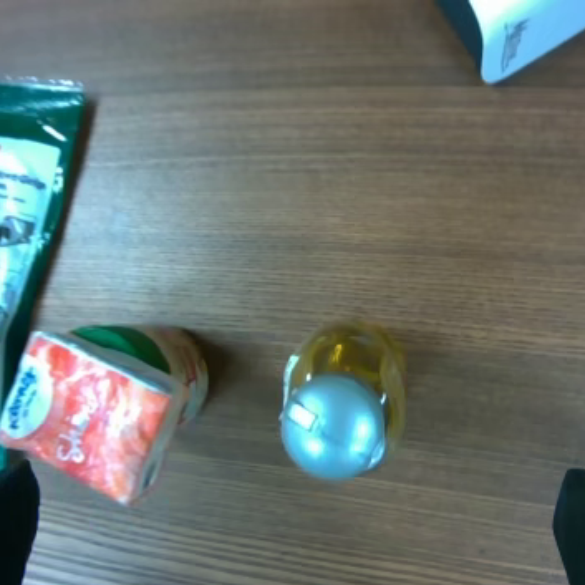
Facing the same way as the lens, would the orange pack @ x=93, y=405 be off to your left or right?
Left.
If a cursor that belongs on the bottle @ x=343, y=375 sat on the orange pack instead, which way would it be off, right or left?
Left.
